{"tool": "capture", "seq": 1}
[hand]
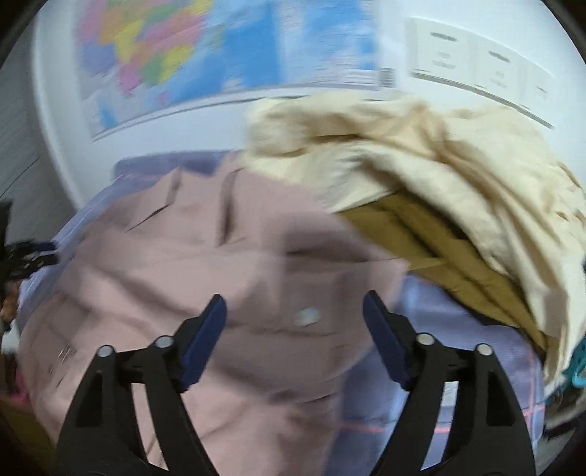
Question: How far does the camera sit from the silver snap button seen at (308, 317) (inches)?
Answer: 6.9 in

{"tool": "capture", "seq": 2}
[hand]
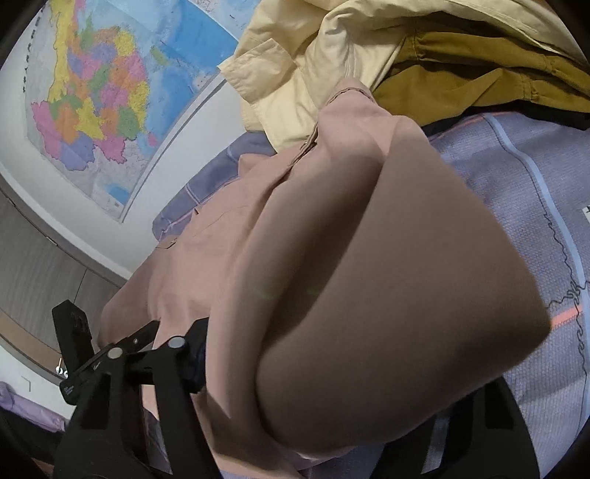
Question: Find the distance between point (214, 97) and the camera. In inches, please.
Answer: 12.8 in

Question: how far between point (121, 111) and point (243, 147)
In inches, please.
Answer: 12.6 in

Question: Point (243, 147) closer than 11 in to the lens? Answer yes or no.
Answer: no

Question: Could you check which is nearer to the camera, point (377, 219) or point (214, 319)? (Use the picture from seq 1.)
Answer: point (214, 319)

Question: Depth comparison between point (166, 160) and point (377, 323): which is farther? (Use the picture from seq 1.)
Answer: point (166, 160)

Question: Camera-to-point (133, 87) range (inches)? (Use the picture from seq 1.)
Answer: 14.4 in

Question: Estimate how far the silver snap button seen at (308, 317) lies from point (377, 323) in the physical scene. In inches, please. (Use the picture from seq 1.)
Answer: 3.8 in

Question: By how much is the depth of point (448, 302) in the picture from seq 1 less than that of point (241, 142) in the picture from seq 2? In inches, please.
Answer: 7.8 in

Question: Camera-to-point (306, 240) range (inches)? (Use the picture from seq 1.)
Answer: 8.0 in

